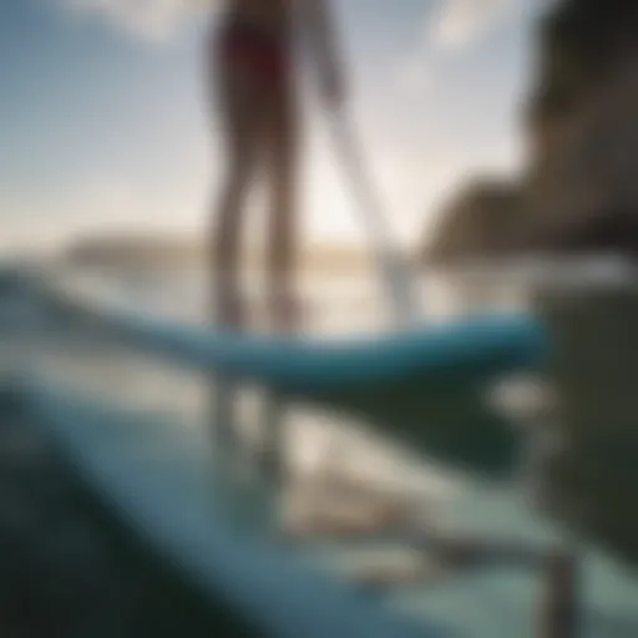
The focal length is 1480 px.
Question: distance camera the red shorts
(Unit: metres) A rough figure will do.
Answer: 4.9 meters

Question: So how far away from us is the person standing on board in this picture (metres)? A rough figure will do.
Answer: 5.0 meters

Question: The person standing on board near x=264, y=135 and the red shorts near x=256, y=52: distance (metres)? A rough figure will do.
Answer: 0.3 meters

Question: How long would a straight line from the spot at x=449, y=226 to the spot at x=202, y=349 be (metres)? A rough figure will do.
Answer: 1.0 meters

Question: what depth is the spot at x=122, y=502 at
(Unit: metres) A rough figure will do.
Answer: 4.8 meters

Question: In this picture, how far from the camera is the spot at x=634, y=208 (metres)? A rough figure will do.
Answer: 7.1 meters

